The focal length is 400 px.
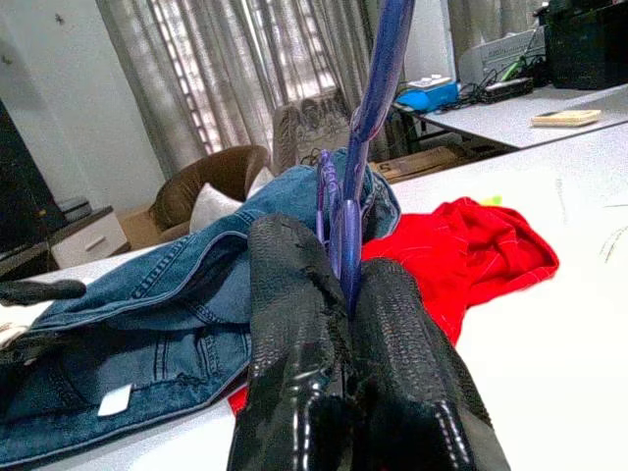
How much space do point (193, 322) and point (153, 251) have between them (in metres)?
0.076

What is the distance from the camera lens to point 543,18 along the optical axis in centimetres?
116.9

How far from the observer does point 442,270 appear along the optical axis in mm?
253

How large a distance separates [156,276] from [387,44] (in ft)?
1.044

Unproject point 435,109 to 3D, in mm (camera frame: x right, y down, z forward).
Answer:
(419, -433, 1381)

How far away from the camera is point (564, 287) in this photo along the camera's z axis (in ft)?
0.805

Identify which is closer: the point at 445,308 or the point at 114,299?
the point at 445,308

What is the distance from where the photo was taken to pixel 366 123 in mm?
71

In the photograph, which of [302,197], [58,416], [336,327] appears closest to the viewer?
[336,327]

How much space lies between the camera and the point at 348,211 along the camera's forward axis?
0.287 feet

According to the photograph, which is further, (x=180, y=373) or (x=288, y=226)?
(x=180, y=373)

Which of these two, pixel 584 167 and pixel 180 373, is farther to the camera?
pixel 584 167

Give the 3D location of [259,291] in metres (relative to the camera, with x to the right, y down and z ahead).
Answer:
(-0.010, 0.011, 0.074)

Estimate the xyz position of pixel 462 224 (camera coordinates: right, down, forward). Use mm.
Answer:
(107, -8, 290)

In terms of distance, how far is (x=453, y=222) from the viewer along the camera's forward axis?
0.947 feet

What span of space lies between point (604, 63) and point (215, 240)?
101.6 cm

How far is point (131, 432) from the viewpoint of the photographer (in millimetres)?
307

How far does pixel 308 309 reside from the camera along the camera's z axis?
6.4 centimetres

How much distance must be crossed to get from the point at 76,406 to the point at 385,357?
0.346 meters

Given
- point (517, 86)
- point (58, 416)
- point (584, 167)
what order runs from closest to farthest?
point (58, 416) → point (584, 167) → point (517, 86)

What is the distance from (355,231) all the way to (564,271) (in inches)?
9.26

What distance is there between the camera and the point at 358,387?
5.9 centimetres
